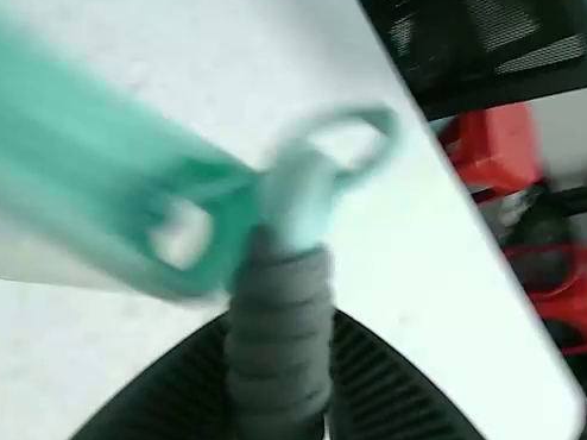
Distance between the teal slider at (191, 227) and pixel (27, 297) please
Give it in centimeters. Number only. 9.6
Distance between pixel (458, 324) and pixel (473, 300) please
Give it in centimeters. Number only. 3.6
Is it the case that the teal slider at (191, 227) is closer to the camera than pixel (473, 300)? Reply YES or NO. YES
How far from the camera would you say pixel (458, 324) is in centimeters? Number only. 48.4
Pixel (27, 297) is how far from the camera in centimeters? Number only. 27.0
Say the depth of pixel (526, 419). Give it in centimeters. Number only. 53.1
